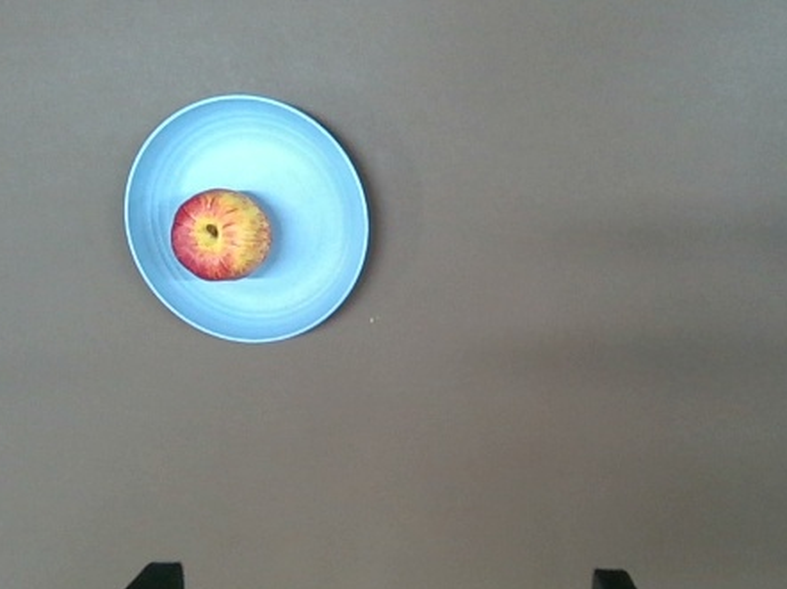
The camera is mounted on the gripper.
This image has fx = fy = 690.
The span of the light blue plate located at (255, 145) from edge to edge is 200 millimeters.
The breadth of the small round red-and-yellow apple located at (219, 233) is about 75 millimeters.
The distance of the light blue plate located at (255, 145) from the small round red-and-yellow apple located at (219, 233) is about 88 millimeters.
